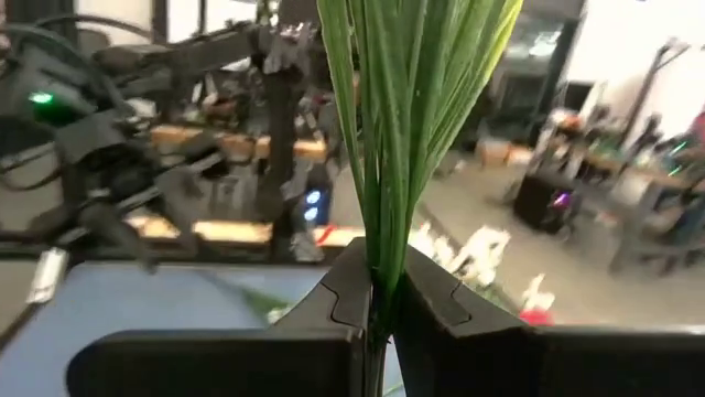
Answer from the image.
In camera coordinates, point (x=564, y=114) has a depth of 383.6 cm.
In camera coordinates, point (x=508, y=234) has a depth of 329.7 cm.
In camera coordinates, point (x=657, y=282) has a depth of 287.6 cm.
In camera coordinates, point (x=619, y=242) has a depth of 298.3 cm.
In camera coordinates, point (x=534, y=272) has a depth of 269.4 cm.
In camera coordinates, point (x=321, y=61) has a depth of 60.3 cm.
